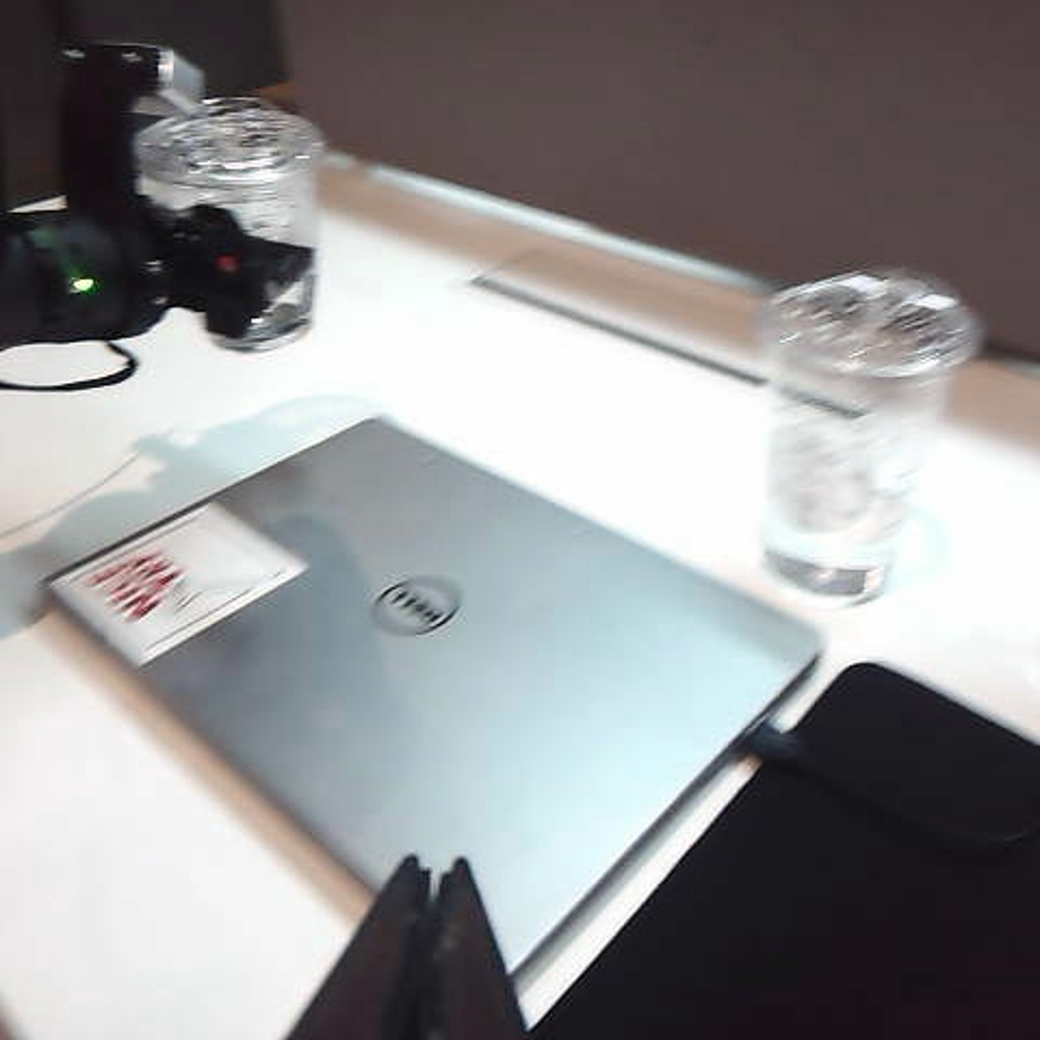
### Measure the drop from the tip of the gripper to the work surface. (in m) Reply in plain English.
The tips are 0.244 metres up.

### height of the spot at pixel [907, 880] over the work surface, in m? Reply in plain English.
Its height is 0.000 metres.

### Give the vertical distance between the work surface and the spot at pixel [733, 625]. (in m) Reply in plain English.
Its height is 0.016 metres.

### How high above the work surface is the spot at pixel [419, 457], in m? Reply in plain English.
Its height is 0.020 metres.

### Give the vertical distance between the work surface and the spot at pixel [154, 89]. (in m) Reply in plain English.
Its height is 0.238 metres.

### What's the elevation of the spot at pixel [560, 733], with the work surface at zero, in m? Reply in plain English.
It's 0.015 metres up.

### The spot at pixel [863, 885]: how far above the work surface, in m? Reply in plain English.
It's 0.000 metres up.

